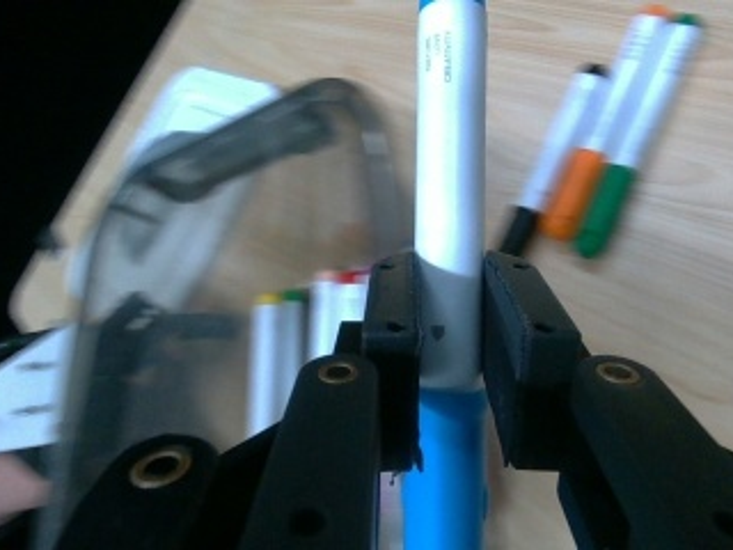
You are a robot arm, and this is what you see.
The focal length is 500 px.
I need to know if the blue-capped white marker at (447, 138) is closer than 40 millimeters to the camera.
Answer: no
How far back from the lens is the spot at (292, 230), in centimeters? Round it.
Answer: 36 centimeters.
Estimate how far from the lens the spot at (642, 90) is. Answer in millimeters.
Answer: Roughly 240 millimeters.
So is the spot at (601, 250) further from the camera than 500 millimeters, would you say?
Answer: no
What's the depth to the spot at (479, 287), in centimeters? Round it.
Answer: The camera is 10 centimeters from the spot at (479, 287).
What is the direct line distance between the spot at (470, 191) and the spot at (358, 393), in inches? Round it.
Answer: ~2 inches
